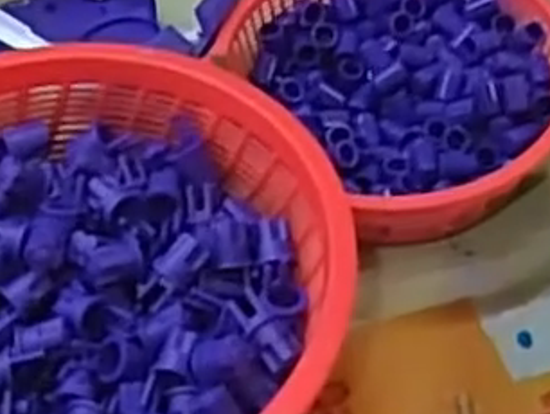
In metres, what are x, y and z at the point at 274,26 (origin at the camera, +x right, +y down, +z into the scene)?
(0.000, -0.073, 0.469)

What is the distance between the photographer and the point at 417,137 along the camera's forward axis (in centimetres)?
44.0

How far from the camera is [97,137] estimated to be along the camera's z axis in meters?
0.413

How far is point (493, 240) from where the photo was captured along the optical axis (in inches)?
17.29

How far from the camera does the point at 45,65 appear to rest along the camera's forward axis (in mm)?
409

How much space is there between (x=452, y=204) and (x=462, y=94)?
0.146 ft

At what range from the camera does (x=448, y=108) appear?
436 millimetres

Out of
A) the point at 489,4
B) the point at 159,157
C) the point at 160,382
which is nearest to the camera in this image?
the point at 160,382

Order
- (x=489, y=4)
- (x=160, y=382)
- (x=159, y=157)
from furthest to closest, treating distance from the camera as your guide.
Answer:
1. (x=489, y=4)
2. (x=159, y=157)
3. (x=160, y=382)

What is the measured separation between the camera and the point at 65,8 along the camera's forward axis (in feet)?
1.715

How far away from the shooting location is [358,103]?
45.6cm

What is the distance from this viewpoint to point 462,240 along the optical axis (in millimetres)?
439

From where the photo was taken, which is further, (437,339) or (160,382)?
(437,339)

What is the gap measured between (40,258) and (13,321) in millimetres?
22

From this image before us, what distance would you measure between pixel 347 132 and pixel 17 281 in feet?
0.446

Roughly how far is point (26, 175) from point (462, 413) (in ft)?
0.553

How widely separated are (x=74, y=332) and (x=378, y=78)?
0.520ft

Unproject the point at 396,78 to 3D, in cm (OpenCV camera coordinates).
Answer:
(4.7, -5.0, 45.2)

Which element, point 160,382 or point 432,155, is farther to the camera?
point 432,155

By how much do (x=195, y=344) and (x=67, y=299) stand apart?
0.046 metres

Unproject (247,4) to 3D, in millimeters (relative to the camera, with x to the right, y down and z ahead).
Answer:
(-11, -80, 460)

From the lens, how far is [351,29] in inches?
18.30

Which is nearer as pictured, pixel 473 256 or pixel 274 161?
pixel 274 161
